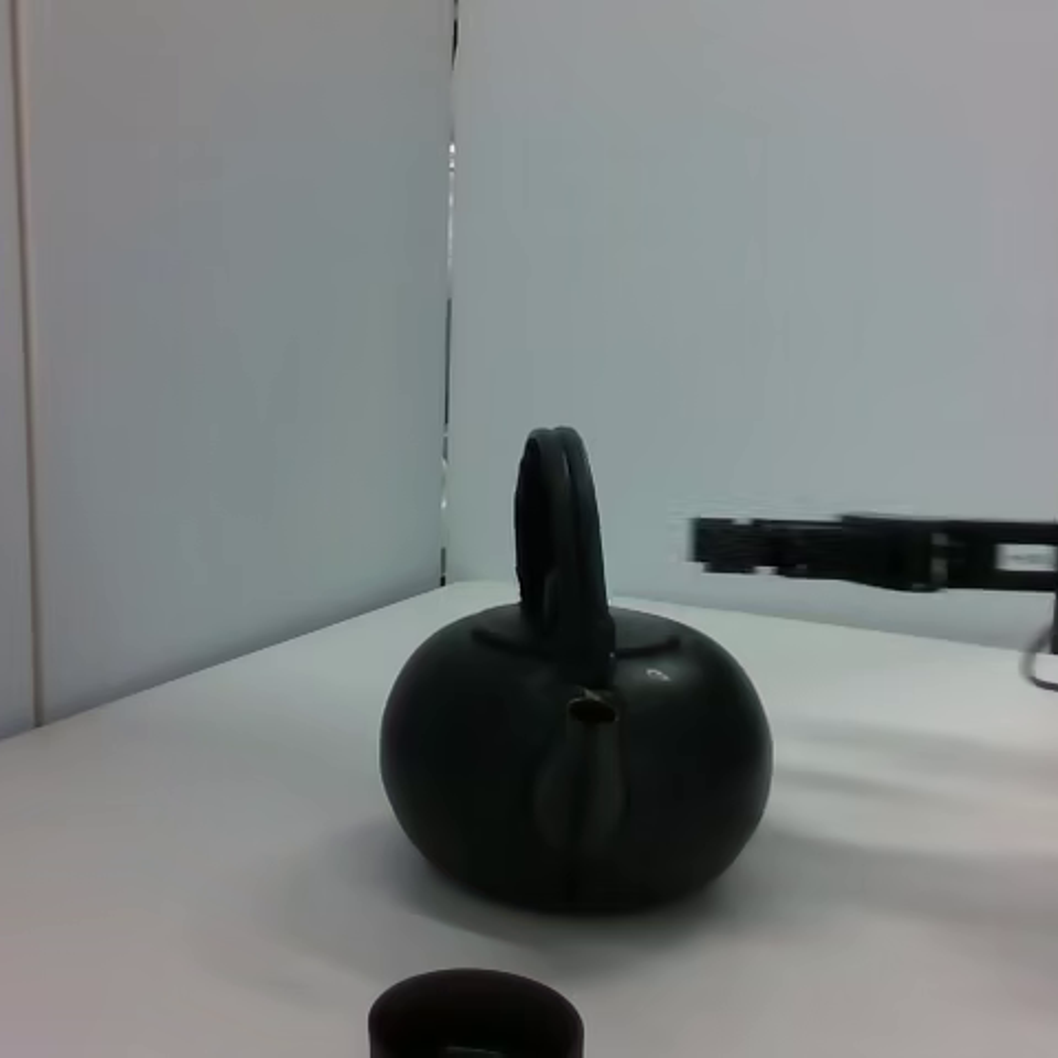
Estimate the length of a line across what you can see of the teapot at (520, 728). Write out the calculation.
Physical size ≈ 11.4 cm
Opposite edges: (397, 815), (673, 621)
Apparent size = √((673 - 397)² + (815 - 621)²) = 337 px
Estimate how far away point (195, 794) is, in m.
0.55
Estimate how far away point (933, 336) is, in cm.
81.4
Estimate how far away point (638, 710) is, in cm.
40.7
